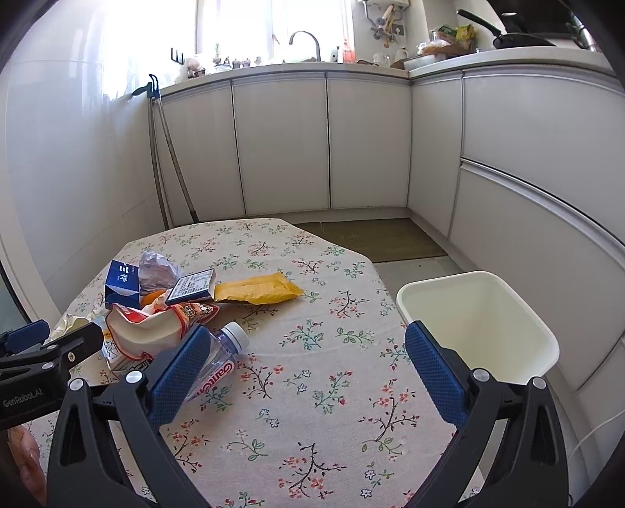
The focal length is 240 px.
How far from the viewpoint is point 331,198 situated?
105.4 centimetres

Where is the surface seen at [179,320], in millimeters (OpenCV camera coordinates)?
(-113, 54, 186)

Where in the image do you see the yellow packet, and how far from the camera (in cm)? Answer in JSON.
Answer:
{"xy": [258, 291], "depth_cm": 29.7}

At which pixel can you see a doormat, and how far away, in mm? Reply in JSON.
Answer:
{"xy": [371, 238], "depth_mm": 983}

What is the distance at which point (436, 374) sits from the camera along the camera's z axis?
73 mm

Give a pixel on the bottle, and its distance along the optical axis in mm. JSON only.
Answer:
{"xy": [219, 364], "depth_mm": 191}

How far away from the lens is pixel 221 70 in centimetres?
99.6

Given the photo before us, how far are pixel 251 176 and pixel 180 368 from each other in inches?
39.19

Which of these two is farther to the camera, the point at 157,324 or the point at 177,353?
the point at 157,324

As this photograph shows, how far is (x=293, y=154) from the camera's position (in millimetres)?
939

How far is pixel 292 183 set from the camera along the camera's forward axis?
1.005m

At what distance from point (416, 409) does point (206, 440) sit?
0.614ft

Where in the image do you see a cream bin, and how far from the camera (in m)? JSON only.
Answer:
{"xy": [481, 324], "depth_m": 0.340}

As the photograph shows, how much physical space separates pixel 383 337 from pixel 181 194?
3.435ft

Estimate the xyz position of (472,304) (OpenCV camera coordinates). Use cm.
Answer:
(28.3, 8.0, 34.3)

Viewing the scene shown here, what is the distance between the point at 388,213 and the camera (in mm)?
1122

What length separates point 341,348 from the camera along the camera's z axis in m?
0.241

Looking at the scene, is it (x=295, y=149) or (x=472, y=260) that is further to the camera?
(x=295, y=149)

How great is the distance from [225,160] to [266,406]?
96.6cm

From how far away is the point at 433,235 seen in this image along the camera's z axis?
94.1 cm

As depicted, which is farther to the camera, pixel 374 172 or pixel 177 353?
pixel 374 172
